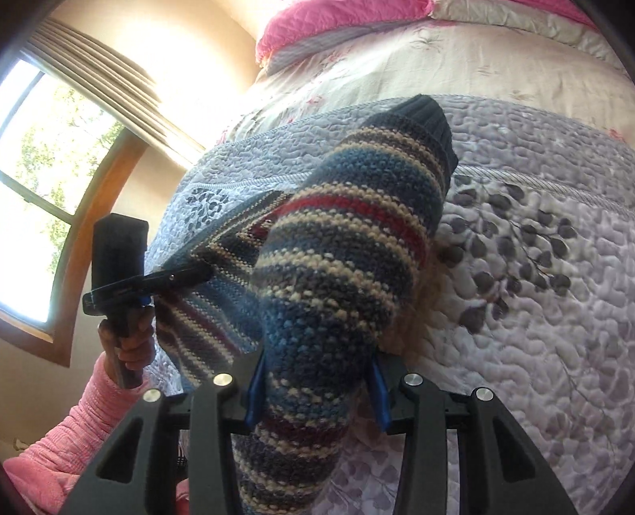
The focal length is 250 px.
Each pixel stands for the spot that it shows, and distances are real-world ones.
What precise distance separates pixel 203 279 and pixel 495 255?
26.6 cm

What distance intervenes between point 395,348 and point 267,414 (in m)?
0.15

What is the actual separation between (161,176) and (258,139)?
99.8cm

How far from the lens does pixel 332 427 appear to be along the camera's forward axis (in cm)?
7.8

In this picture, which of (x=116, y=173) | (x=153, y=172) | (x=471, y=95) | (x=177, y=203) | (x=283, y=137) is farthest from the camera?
(x=153, y=172)

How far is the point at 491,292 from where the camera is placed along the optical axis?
0.17 m

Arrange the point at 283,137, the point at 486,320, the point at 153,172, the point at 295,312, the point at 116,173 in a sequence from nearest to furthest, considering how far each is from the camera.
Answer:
the point at 295,312 → the point at 486,320 → the point at 283,137 → the point at 116,173 → the point at 153,172

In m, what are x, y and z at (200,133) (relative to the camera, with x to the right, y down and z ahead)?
(-0.701, -0.756, 1.220)

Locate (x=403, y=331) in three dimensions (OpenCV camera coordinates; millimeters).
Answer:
(77, 66, 204)

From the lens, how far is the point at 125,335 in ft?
0.67

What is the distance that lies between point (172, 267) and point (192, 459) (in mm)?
201

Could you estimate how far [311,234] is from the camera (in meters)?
0.10

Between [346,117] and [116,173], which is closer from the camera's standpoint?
[346,117]

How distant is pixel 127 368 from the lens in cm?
20.4

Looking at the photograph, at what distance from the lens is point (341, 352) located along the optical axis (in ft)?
0.27

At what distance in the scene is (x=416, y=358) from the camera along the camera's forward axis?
18.7 cm

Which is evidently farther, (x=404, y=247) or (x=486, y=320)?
(x=486, y=320)

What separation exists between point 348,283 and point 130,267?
0.919 ft

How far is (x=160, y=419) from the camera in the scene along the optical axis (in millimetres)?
52

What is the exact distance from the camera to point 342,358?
0.268 feet

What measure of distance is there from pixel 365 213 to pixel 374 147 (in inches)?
1.57

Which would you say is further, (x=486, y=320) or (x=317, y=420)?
(x=486, y=320)

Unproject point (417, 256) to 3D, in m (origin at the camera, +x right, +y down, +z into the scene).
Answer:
(0.043, -0.001, 0.098)
